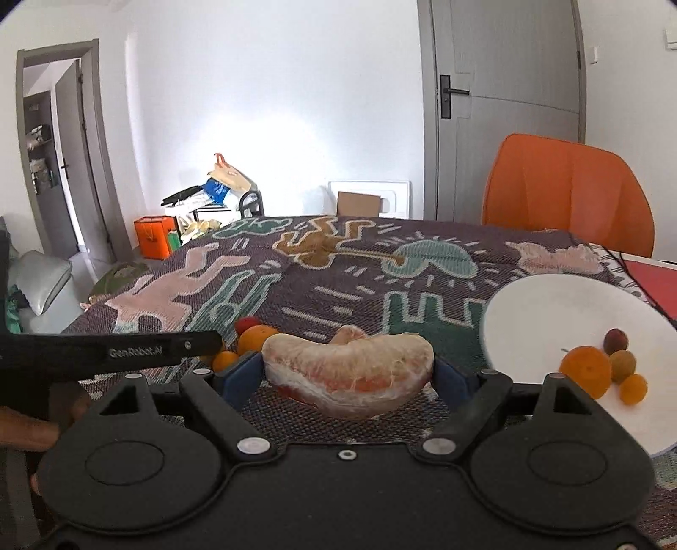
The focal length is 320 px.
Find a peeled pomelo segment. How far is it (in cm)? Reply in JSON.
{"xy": [367, 377], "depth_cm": 11.6}
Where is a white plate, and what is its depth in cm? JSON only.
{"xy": [537, 316], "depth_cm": 23.8}
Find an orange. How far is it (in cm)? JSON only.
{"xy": [252, 339], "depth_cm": 22.7}
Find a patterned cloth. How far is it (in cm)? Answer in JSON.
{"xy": [309, 277], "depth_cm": 35.3}
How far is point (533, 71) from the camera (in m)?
1.105
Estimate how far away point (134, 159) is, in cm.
203.6
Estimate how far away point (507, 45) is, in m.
1.082
